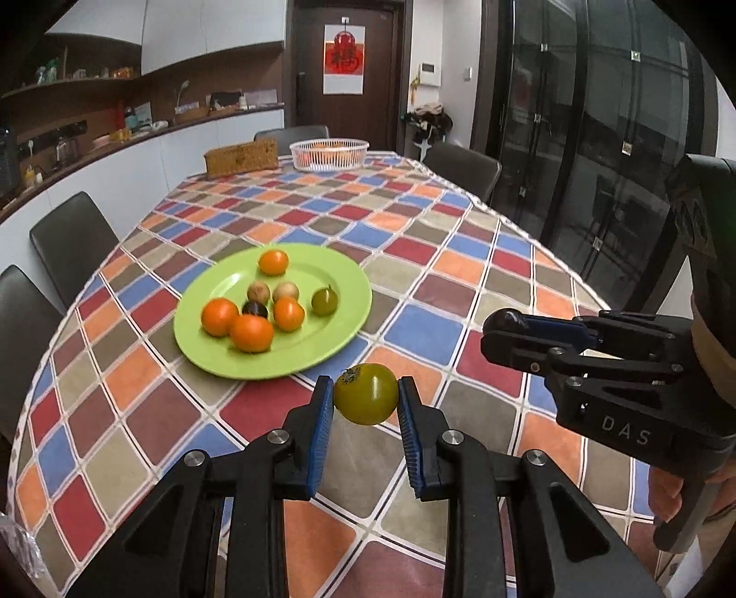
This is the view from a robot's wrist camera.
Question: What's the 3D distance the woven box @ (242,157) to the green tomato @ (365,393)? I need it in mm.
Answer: approx. 949 mm

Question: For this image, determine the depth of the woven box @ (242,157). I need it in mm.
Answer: approx. 770 mm

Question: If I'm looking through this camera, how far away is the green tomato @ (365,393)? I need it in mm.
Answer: approx. 107 mm

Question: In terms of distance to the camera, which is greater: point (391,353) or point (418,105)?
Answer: point (418,105)

